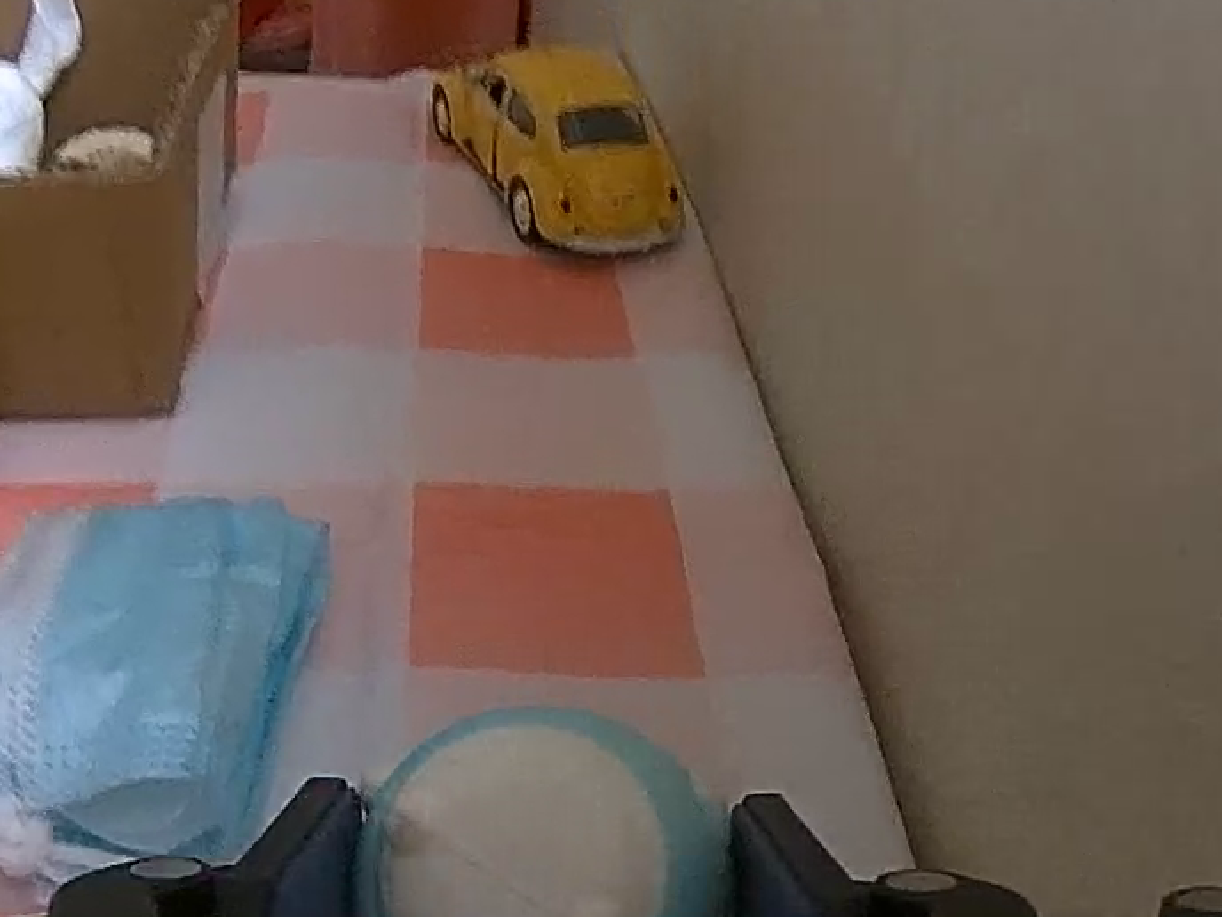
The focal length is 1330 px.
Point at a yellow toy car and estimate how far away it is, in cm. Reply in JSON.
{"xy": [558, 128], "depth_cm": 37.0}
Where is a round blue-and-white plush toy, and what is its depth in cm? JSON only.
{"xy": [539, 859], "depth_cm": 12.4}
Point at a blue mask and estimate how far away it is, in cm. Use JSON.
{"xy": [105, 722], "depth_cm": 18.6}
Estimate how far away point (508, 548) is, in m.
0.27
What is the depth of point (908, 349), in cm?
24.2
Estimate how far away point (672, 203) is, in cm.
38.0
